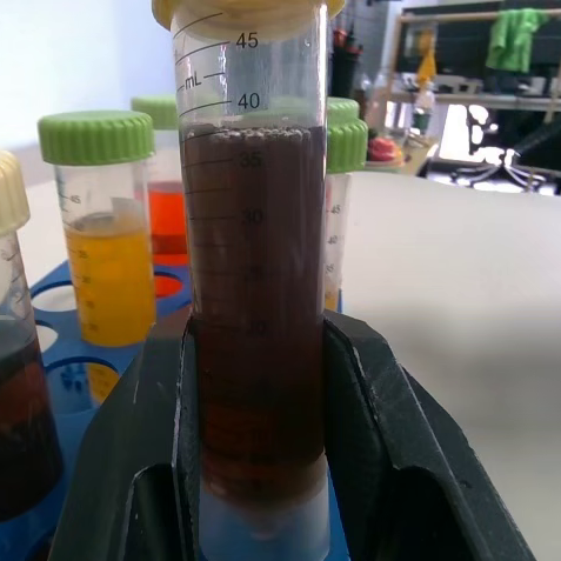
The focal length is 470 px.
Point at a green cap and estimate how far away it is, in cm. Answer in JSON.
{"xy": [75, 138], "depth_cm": 13.0}
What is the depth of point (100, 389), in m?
0.163
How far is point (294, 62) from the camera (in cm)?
7.1
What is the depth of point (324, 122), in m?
0.076
